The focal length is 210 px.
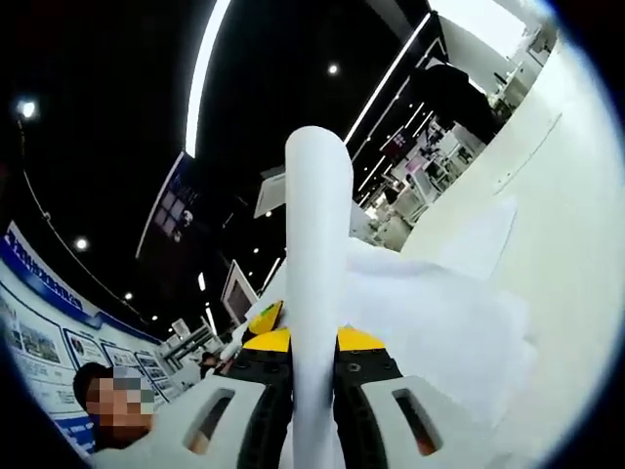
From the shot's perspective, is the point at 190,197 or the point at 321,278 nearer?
the point at 321,278

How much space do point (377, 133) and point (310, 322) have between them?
5.74 metres

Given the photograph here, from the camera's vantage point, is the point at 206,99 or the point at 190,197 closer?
the point at 190,197

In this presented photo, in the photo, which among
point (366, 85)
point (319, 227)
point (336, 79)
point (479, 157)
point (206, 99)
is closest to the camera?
point (319, 227)

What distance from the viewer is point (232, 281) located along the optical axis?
688mm

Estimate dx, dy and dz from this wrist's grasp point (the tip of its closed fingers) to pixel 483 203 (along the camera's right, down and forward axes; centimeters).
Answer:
(37.4, -13.0, 21.2)

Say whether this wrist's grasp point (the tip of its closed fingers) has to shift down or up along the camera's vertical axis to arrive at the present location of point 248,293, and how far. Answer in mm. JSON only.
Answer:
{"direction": "down", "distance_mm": 129}

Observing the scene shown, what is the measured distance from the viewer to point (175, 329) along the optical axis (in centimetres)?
342.1

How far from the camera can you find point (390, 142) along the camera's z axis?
2638 millimetres

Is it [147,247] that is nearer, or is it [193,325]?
[147,247]

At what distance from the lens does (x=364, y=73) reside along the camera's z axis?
9.174 feet

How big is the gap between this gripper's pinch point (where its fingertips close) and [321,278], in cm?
6.0

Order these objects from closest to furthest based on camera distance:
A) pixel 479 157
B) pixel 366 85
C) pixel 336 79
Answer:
pixel 479 157 → pixel 336 79 → pixel 366 85

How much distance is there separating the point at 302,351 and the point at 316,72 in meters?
3.38

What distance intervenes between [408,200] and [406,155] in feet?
3.08

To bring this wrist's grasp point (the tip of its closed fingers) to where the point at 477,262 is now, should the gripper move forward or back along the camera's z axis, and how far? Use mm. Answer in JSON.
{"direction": "forward", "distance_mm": 106}

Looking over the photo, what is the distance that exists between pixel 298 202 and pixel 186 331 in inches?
189.56

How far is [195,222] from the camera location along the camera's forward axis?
27.22 inches

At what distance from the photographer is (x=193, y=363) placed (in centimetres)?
306.0

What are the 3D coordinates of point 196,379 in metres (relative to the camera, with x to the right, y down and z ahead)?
(-2.220, 2.732, 2.755)

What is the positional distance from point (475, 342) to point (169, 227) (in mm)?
945

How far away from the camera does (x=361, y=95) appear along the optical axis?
331.2cm

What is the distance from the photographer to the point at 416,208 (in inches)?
129.56

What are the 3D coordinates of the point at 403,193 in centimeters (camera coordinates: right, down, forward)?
(164.3, -77.7, 340.6)

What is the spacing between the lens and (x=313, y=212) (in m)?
0.08

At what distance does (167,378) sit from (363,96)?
667.9 centimetres

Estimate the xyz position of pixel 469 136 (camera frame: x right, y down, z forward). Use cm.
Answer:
(168.8, -108.7, 153.7)
